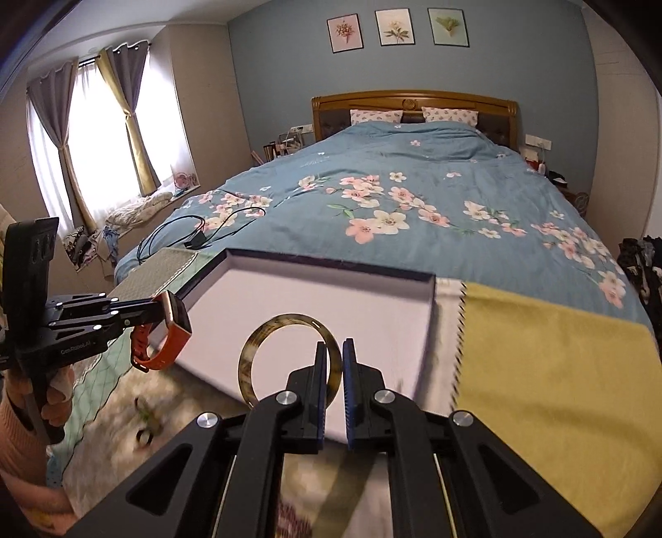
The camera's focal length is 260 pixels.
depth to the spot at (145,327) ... 17.8 centimeters.
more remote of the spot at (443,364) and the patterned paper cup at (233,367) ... No patterned paper cup in this image.
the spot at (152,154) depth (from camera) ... 184.0 centimeters.
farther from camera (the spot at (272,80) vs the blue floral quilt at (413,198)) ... The spot at (272,80).
